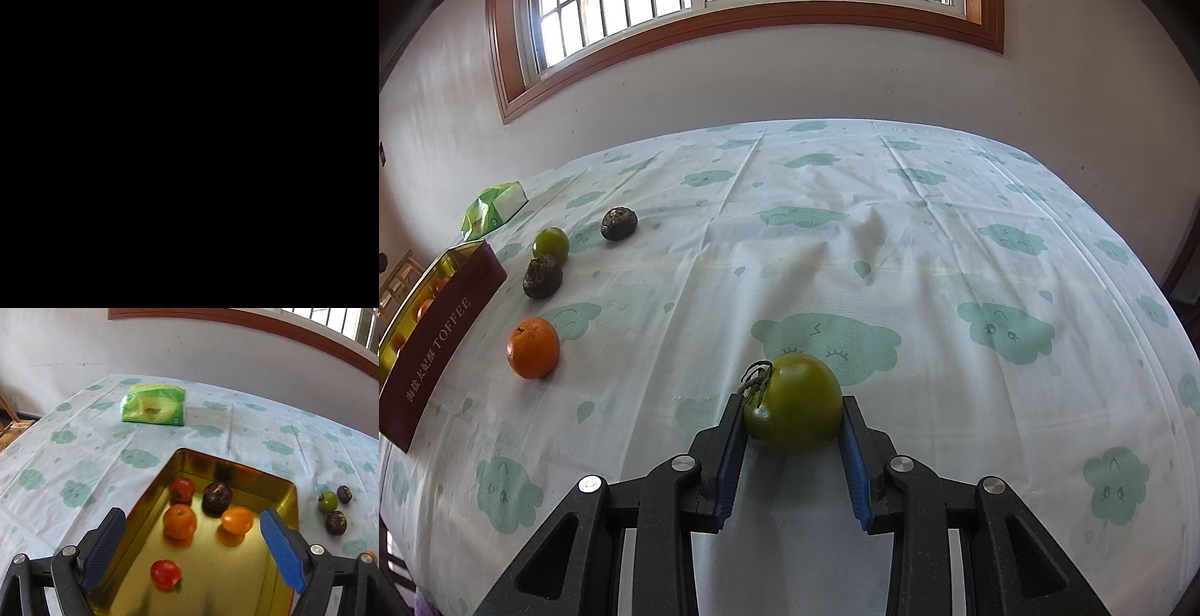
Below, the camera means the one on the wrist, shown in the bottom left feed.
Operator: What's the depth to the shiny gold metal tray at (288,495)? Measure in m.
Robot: About 0.248 m.
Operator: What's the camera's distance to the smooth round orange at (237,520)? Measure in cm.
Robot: That's 21.9 cm.
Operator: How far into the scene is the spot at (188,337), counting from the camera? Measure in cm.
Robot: Maybe 71.3 cm.
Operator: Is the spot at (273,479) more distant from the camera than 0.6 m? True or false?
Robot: False
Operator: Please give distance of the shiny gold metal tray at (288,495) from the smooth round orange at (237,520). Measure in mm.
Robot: approx 90 mm
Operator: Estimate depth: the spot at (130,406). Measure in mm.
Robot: Looks like 378 mm.
